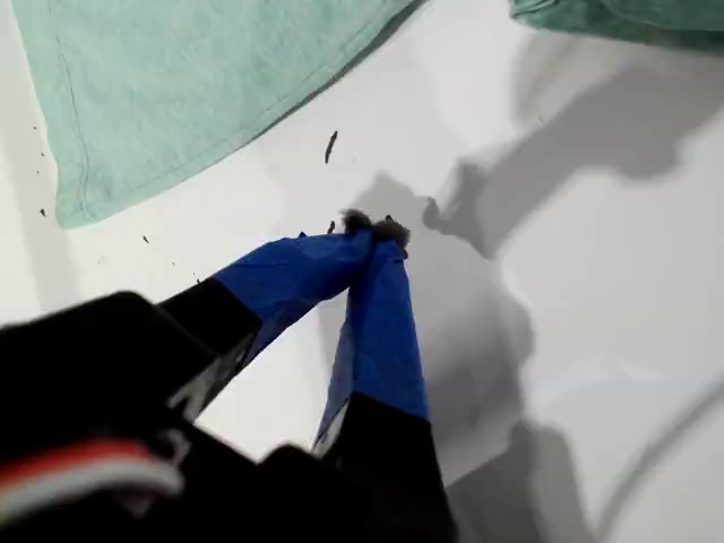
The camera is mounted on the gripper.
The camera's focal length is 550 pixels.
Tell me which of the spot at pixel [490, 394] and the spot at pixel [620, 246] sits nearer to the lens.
The spot at pixel [620, 246].
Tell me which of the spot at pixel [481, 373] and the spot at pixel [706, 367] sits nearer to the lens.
The spot at pixel [706, 367].
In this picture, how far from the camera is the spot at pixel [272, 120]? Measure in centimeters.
Roughly 19.1 centimetres.
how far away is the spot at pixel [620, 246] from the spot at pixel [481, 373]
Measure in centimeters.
Roughly 5.6 centimetres.
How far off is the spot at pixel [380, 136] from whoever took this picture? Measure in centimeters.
Roughly 17.5 centimetres.
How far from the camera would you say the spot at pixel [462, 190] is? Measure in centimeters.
Roughly 16.7 centimetres.
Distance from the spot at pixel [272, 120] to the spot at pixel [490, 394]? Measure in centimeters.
Roughly 11.6 centimetres.
